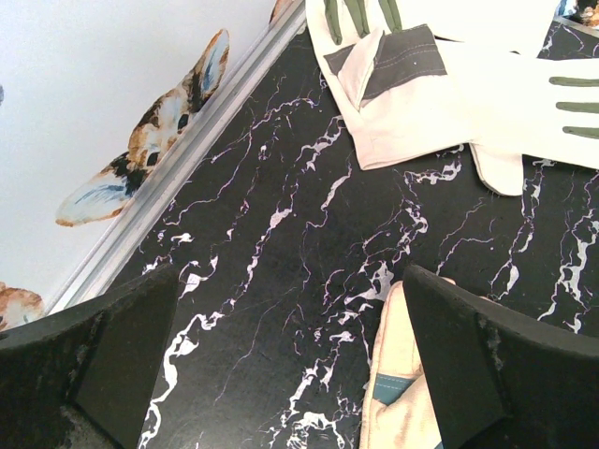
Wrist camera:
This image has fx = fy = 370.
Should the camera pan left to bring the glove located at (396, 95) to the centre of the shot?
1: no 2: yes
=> 1
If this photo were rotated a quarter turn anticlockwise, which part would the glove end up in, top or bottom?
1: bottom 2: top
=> 2
